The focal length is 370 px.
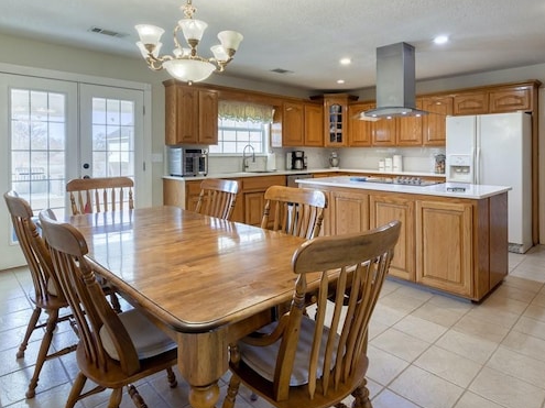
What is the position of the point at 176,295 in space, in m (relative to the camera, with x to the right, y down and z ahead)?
(-0.31, 0.29, 1.19)

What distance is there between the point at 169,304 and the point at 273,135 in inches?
208

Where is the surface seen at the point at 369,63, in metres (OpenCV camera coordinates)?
(1.25, -1.81, 4.68)

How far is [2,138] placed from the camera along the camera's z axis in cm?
369

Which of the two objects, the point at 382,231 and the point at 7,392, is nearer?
the point at 382,231

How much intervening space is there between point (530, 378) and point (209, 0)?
10.5ft

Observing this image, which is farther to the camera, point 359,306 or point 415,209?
point 415,209

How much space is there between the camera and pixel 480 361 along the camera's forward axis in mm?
2115

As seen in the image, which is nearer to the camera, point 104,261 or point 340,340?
point 340,340

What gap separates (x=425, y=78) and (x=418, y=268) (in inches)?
144

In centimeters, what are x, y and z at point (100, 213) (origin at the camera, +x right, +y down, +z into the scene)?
(-125, 7, 271)

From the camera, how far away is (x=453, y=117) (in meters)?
4.91

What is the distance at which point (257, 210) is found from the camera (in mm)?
5324

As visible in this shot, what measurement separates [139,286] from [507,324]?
252 cm

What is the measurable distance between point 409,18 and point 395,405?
297 cm

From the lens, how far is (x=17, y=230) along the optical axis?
1.93m

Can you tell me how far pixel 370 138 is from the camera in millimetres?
6256

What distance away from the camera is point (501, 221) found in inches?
127

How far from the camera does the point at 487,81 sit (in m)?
5.13

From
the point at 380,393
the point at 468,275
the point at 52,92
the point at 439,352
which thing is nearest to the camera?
the point at 380,393

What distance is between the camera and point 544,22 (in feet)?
10.6

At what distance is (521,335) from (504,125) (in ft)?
9.74

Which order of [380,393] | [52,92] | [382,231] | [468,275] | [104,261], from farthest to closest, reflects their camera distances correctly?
[52,92] > [468,275] > [380,393] > [104,261] > [382,231]
